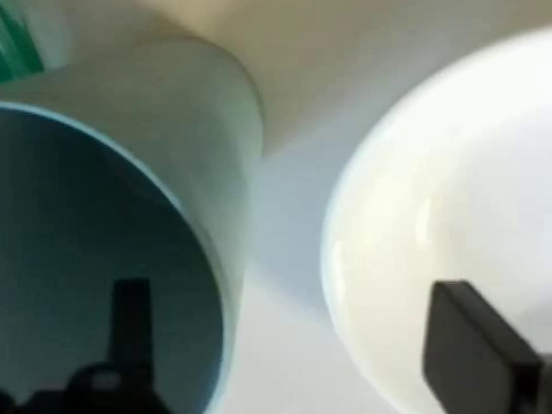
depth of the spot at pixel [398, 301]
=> Approx. 0.273 m.
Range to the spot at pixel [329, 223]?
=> Approx. 0.249 m.
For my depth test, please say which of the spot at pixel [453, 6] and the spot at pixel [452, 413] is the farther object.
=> The spot at pixel [453, 6].
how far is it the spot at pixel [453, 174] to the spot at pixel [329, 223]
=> Approx. 0.044 m.
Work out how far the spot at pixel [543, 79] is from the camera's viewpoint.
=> Approx. 0.242 m.
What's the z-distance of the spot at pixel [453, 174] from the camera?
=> Approx. 0.267 m.
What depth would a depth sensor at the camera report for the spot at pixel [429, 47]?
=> Approx. 0.260 m.
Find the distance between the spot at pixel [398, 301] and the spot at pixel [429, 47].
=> Approx. 0.078 m.
